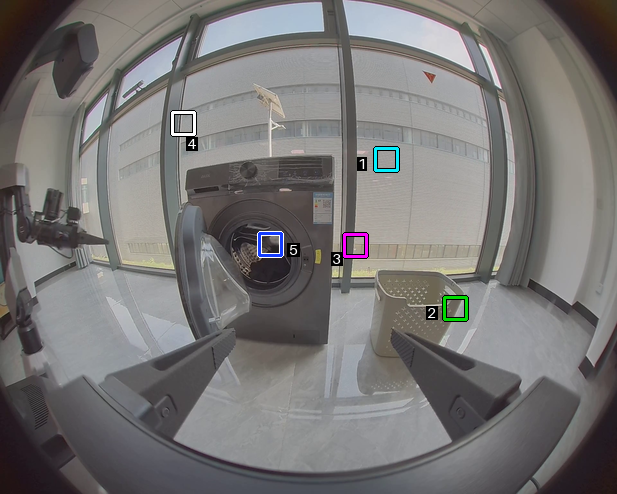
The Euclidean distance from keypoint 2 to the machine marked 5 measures 80.9 centimeters.
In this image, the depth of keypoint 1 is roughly 101.2 centimeters.
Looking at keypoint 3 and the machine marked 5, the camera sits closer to the machine marked 5.
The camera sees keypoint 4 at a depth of 103.6 centimeters.
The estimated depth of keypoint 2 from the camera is 52.4 centimeters.
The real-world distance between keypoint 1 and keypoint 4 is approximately 171.0 centimeters.
